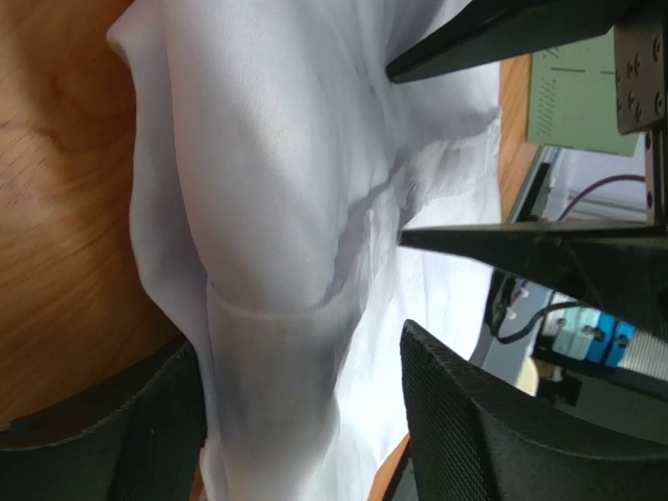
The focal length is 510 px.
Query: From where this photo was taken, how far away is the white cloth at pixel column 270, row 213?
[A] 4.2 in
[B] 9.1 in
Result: [A] 4.2 in
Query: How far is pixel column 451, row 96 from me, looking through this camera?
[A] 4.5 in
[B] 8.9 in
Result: [B] 8.9 in
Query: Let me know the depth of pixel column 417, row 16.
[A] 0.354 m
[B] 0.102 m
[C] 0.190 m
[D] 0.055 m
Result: [C] 0.190 m
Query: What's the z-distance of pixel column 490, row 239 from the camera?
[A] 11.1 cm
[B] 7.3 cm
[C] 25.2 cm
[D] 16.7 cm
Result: [D] 16.7 cm
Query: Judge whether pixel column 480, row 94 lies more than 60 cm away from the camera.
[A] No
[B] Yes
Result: [A] No
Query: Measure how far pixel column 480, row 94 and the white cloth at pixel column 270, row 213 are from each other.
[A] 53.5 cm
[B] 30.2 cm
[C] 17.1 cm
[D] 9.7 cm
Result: [C] 17.1 cm
